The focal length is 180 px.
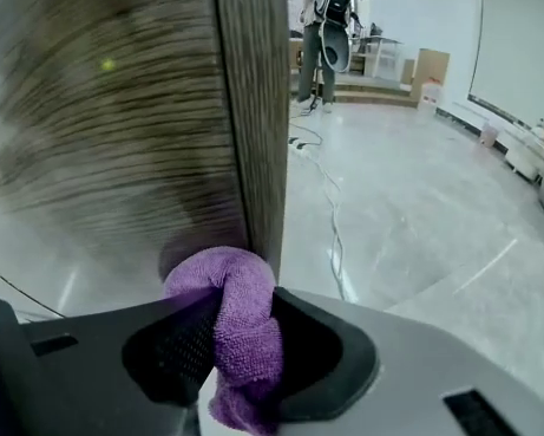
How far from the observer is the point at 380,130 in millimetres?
1380

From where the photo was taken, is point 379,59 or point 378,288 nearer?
point 378,288

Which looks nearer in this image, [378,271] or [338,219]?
[378,271]

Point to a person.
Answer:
(320, 12)

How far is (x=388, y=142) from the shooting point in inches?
48.36

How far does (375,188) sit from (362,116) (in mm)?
1262

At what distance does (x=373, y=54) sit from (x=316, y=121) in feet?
8.90

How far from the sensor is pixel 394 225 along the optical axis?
69.7 cm

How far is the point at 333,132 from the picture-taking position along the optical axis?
50.70 inches

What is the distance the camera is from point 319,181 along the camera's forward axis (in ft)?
2.89

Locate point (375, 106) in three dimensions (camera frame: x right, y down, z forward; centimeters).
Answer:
(140.5, -140.9, 195.4)

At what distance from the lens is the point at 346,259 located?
0.60m

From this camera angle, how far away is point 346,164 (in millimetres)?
989

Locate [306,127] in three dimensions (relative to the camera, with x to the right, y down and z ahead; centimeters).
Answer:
(29.4, -73.5, 134.9)

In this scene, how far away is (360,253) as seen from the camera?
613mm

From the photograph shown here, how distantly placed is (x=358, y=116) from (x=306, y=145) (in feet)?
3.30

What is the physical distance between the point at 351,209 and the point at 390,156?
0.68 m

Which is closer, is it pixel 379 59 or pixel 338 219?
pixel 338 219
